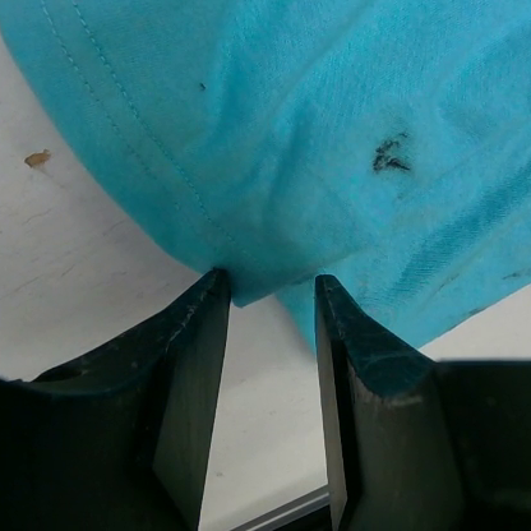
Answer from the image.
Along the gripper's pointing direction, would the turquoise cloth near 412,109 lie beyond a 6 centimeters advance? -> Nope
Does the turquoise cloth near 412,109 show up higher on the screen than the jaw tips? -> Yep.
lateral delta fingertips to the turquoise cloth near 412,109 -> From here, 3.8 centimeters to the right.
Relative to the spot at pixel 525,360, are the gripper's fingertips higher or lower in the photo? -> The gripper's fingertips are higher in the photo.
